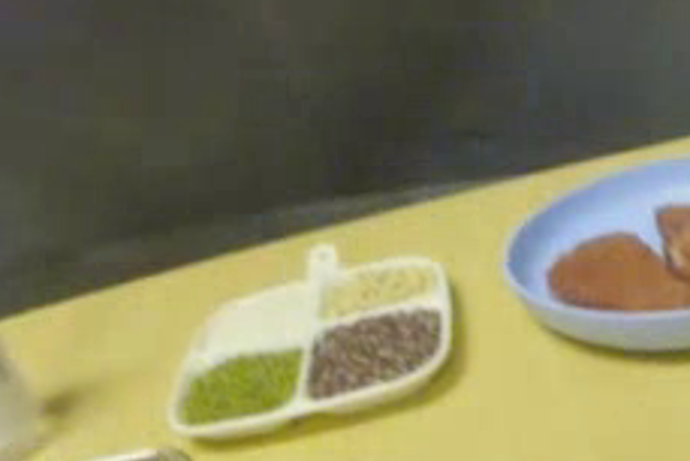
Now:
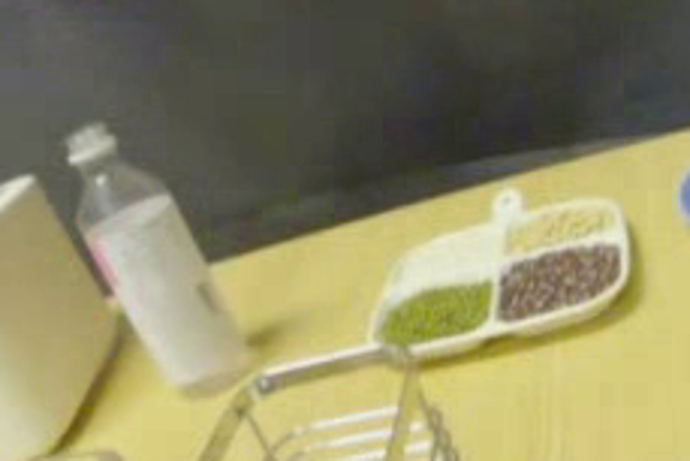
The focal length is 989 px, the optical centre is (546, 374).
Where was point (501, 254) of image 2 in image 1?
[314, 318]
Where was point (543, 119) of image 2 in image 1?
[367, 161]
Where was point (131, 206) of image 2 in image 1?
out of view
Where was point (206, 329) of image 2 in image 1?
out of view
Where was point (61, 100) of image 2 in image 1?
out of view
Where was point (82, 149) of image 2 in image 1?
out of view
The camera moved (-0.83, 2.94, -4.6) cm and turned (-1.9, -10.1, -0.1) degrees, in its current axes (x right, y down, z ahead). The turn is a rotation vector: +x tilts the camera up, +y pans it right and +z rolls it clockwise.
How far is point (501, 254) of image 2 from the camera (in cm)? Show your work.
In image 1: (314, 318)
Lens distortion: too large to triangulate
Estimated depth ≈ 63.0 cm
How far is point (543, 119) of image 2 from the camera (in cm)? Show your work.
In image 1: (367, 161)
Lens distortion: too large to triangulate
Estimated depth ≈ 89.5 cm
